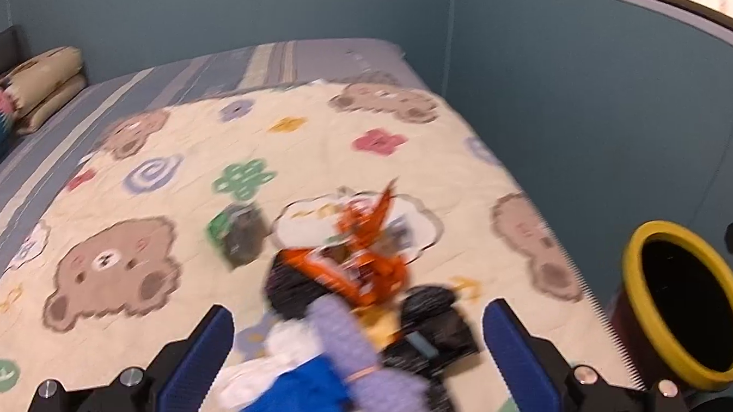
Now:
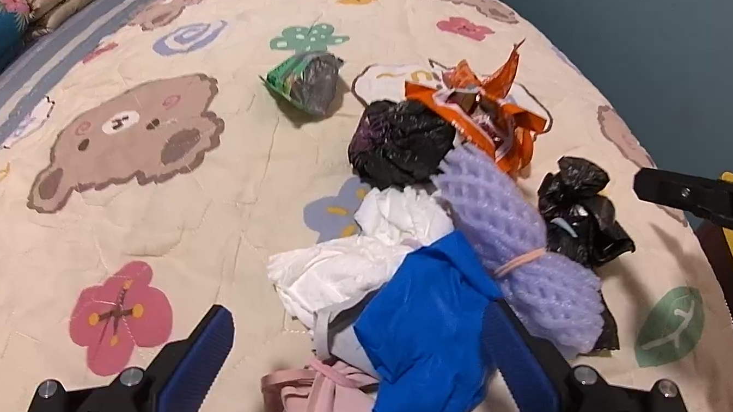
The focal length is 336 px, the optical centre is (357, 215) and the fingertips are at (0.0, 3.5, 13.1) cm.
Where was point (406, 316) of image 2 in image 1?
out of view
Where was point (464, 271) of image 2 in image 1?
[317, 384]
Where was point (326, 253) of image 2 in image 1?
[243, 370]
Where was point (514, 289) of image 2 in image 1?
[355, 393]
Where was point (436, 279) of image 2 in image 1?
[293, 391]
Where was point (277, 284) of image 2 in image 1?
[216, 390]
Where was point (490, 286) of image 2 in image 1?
[338, 391]
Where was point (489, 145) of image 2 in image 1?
[350, 288]
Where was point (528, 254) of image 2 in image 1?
[363, 371]
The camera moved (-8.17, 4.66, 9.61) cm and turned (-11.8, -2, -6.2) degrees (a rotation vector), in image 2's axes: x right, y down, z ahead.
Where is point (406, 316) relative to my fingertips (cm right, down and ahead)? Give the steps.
Match in image 1: out of view, so can't triangulate
Estimated depth ≈ 12.0 cm
Right of the camera ≈ 1.8 cm
Down from the camera ≈ 3.8 cm
Offset = (right, down, depth) - fingertips = (1.8, 3.8, 12.0) - (0.0, 3.5, 13.1) = (1.8, 0.3, -1.1) cm
If I closed now, would that point be between the fingertips? yes
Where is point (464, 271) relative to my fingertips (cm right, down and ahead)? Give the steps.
Match in image 1: (317, 384)
Lens distortion: too large to triangulate
Estimated depth ≈ 14.5 cm
Right of the camera ≈ 4.9 cm
Down from the camera ≈ 2.6 cm
Offset = (right, down, depth) - fingertips = (4.9, 2.6, 14.5) - (0.0, 3.5, 13.1) = (4.9, -0.9, 1.4) cm
If I closed now, would that point be between the fingertips? no
